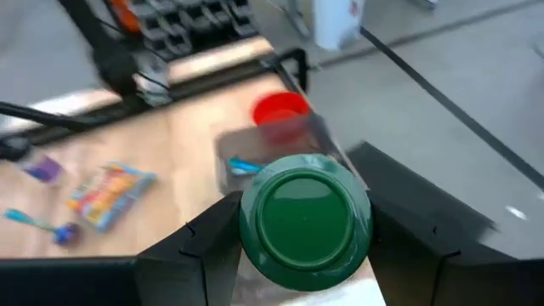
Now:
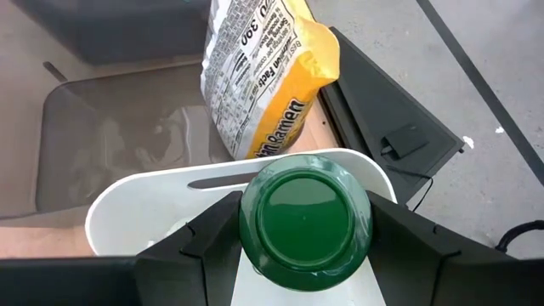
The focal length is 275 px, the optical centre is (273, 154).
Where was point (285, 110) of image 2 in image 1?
hidden
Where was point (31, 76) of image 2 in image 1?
hidden
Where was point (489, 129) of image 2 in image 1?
[534, 199]
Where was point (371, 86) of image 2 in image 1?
[402, 183]
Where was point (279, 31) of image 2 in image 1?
hidden
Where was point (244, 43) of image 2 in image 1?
hidden
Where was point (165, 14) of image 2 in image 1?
hidden
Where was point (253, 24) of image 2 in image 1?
hidden
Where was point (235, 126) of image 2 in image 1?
hidden
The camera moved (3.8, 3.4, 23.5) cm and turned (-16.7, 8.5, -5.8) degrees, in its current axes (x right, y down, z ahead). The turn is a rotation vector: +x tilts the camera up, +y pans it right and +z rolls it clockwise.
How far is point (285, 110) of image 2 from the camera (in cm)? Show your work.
Same point in image 1: hidden, so can't triangulate
Depth by eye ≈ 10.7 cm
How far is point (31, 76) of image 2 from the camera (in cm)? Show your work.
Same point in image 1: hidden, so can't triangulate
Depth by eye ≈ 23.1 cm
